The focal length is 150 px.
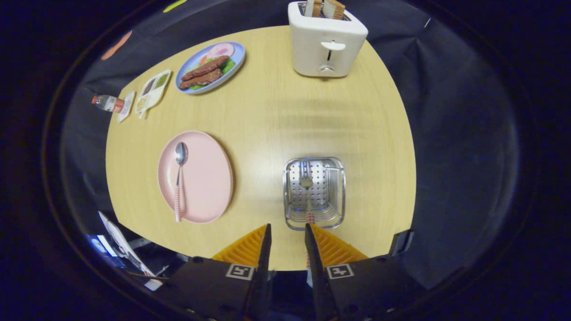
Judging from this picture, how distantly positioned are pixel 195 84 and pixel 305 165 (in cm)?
33.3

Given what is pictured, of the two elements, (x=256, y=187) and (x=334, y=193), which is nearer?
(x=334, y=193)

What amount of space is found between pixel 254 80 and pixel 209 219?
14.06 inches

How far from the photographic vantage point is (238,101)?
29.8 cm

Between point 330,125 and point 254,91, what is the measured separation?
0.18 metres

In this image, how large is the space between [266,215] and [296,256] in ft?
0.44

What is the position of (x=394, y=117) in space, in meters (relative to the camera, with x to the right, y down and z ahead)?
(0.254, -0.118, 0.279)

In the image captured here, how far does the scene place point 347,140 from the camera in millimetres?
282

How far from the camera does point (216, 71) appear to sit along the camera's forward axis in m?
0.27

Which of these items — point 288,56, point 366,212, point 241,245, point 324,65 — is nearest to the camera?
point 241,245

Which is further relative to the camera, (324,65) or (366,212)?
(366,212)

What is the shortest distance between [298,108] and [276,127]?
0.06 meters

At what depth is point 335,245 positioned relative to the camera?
0.305ft

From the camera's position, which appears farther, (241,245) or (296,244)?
(296,244)

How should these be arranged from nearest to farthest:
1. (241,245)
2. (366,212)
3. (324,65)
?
1. (241,245)
2. (324,65)
3. (366,212)

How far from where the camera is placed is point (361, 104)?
0.28 meters

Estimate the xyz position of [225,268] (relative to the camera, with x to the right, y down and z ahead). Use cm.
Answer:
(-3.5, 6.9, 6.0)

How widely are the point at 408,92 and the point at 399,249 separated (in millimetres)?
585

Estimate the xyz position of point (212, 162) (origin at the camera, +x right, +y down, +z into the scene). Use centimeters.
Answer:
(-14.8, 0.5, 28.8)

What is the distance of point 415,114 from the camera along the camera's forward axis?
35.0 cm

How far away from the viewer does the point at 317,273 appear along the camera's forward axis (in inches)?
2.43

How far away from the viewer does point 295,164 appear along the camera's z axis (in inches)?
10.97

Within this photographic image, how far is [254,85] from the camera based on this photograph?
29.8 cm
